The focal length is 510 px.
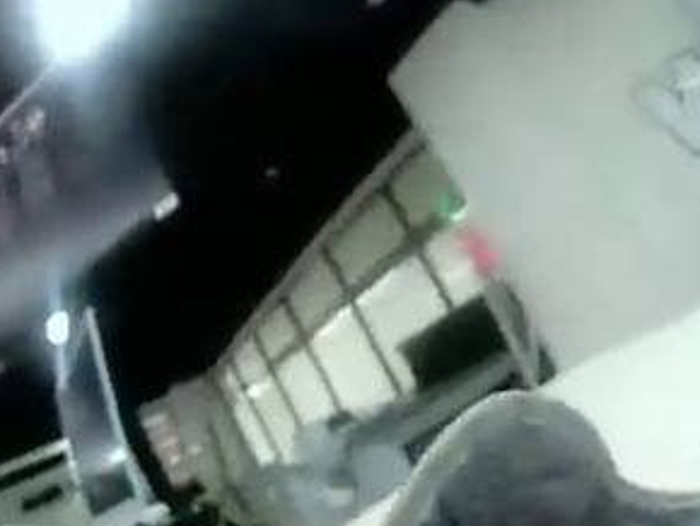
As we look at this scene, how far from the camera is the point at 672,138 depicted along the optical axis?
210.9 centimetres

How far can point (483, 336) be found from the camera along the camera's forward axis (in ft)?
12.22

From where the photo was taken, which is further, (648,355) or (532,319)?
(532,319)

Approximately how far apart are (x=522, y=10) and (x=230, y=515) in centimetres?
482.8

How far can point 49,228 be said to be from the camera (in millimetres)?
608

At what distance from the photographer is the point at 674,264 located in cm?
219.2

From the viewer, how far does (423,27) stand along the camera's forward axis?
9.658ft

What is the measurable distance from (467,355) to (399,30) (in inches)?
95.50

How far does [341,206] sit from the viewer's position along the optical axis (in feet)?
15.06

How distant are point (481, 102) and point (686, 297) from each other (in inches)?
60.63

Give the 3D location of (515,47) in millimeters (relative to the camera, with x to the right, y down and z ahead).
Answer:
(895, -1239, 2600)

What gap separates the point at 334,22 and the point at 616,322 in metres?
2.20

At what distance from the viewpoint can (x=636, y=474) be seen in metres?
0.32

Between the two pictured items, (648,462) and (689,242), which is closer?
(648,462)

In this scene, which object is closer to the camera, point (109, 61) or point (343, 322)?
point (109, 61)

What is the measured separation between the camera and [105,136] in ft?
1.97

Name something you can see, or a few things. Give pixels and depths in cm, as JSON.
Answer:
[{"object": "white partition wall", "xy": [623, 160], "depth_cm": 230.7}]

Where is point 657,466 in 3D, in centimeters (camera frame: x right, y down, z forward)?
(22.5, 14.0, 30.3)
